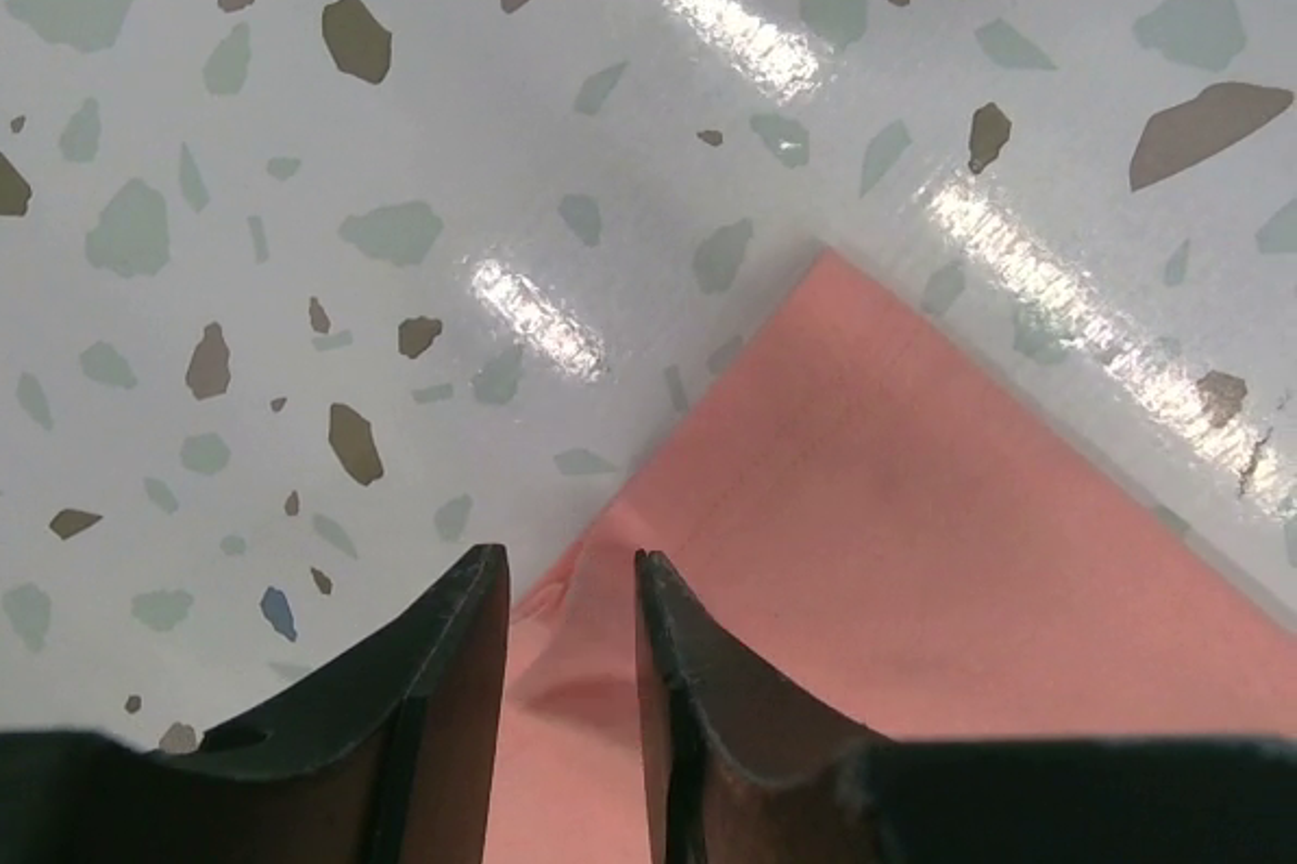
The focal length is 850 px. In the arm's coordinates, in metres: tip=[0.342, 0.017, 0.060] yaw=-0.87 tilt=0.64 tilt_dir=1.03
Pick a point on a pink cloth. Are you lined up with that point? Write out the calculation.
Pink cloth: pixel (858, 501)
Where the gripper would land, going straight down: (627, 484)
Error right in the picture ≈ 0.051 m
Error up in the picture ≈ 0.000 m
Picture right, in the arm's axes = (cos(yaw), sin(yaw)) = (cos(-0.87), sin(-0.87)) = (0.645, -0.764)
Picture up, in the arm's axes = (-sin(yaw), cos(yaw)) = (0.764, 0.645)
Move = error right × picture right + error up × picture up = 0.051 × (0.645, -0.764) + 0.000 × (0.764, 0.645) = (0.033, -0.039) m
New position = tip + move = (0.342, 0.017) + (0.033, -0.039) = (0.375, -0.022) m
Length of the move = √(0.033² + (-0.039)²) = 0.051 m
Lined up (within 0.02 m)? 0.051 ≥ 0.02, so no
